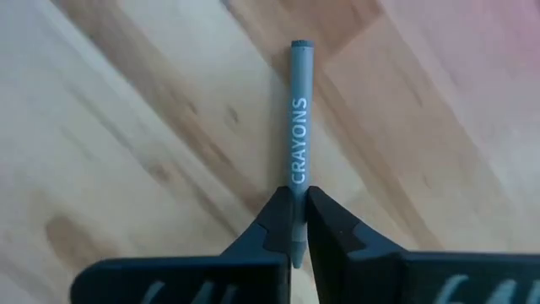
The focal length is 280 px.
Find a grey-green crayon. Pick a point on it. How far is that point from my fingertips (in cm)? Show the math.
Where the fingertips would meet: at (301, 200), depth ≈ 10.9 cm
Grey-green crayon: at (300, 46), depth ≈ 9.4 cm
Ahead = object depth - fingertip depth = 9.4 - 10.9 = -1.5 cm
Right of the fingertips ≈ -0.2 cm
Down from the fingertips ≈ -5.5 cm
Total distance = √(ahead² + right² + down²) = √((-1.5)² + (-0.2)² + (-5.5)²) = 5.7 cm
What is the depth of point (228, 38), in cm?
9.9
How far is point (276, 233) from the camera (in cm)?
6.8
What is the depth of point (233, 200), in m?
0.112
